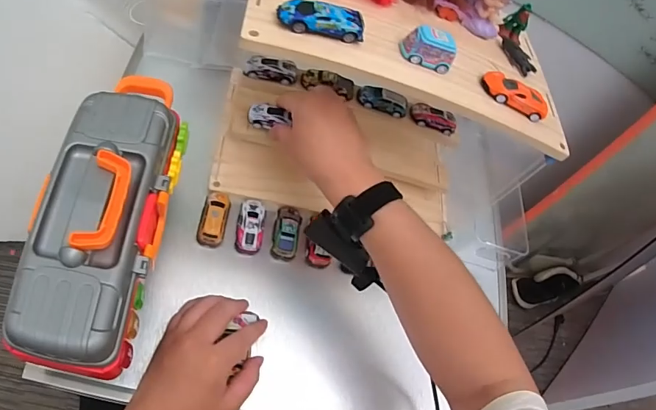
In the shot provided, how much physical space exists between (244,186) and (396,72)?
0.26 meters

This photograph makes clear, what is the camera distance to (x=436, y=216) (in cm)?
62.3

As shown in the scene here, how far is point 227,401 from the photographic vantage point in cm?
38.3

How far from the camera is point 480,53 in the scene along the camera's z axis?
43.5 centimetres

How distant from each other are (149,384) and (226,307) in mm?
109

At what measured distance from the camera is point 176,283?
46.8cm

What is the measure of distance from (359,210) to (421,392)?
25.4cm

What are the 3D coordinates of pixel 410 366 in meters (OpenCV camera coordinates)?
(0.105, 0.191, 0.520)

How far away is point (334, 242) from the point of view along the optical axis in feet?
1.47

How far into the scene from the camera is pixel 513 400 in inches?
12.53

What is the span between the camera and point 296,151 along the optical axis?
436 mm

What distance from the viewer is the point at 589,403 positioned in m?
1.39

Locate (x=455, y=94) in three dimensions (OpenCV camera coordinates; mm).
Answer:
(115, -101, 387)

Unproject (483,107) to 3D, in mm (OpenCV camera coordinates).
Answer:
(143, -93, 391)

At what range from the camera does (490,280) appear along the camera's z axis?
62.4 cm
